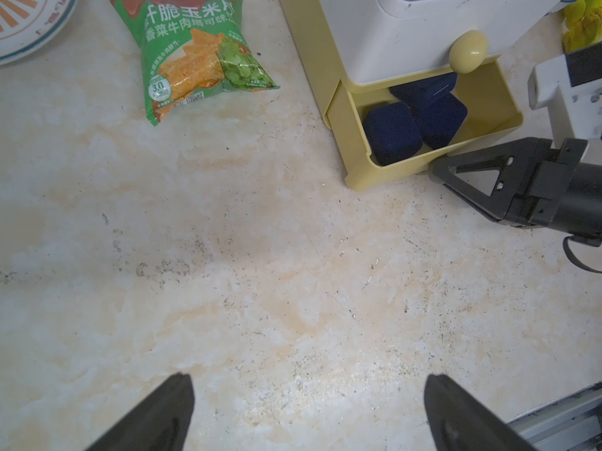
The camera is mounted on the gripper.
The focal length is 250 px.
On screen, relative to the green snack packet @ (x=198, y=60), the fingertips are lower.
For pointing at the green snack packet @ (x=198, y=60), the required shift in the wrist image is up.
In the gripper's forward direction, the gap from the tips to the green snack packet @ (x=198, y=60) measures 20.3 centimetres.
